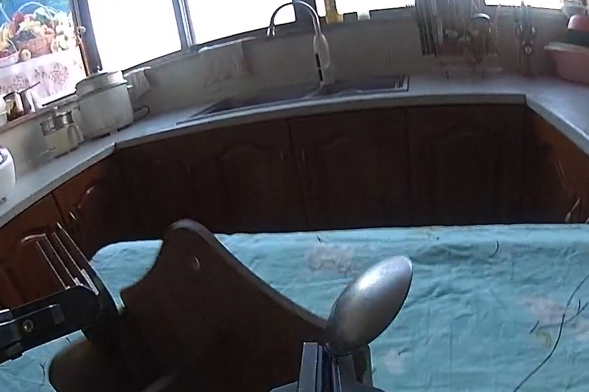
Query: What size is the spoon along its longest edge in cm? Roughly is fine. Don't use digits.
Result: four centimetres
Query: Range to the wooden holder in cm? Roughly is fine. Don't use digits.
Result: sixteen centimetres
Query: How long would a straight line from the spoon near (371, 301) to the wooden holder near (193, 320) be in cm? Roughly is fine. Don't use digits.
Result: nine centimetres
